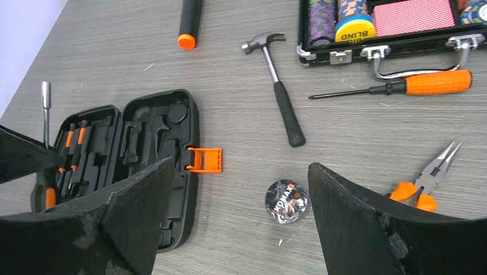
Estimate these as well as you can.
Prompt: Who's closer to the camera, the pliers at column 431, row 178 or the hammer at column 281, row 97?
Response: The pliers

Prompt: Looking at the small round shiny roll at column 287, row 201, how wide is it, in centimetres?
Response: 5.3 cm

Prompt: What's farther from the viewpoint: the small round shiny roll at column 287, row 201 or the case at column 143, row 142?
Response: The case

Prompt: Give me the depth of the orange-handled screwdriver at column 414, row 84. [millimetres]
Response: 302 mm

